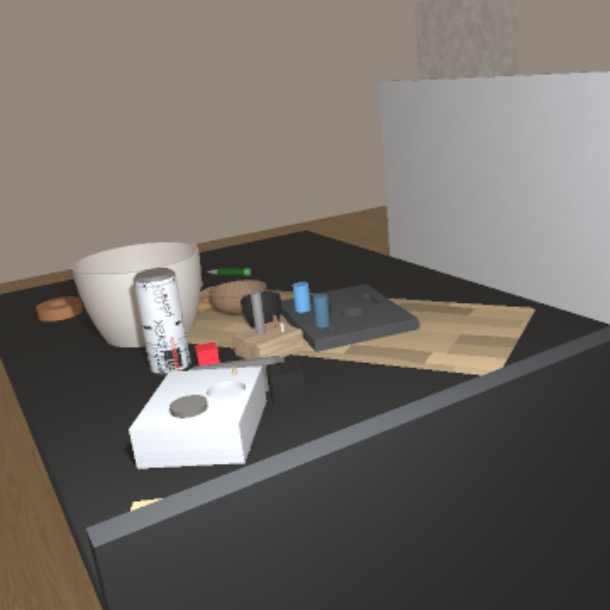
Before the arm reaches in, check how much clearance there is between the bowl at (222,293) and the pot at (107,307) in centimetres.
1.6
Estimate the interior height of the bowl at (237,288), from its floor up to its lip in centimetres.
3.6
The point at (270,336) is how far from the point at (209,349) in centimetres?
8.2
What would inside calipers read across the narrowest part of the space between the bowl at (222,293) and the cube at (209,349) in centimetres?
14.5
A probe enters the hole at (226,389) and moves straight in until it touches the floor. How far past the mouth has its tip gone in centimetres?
0.8
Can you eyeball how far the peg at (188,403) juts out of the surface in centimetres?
0.7
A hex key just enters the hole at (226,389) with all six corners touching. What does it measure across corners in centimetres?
4.2
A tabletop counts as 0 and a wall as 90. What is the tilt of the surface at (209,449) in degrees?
90
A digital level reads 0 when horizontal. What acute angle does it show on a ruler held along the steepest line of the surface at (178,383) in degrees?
0
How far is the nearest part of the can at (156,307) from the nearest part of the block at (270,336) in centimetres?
6.0
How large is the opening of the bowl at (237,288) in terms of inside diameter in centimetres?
8.4
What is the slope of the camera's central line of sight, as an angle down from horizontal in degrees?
19
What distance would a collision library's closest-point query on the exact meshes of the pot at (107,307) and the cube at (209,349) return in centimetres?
9.7
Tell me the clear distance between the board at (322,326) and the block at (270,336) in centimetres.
1.1
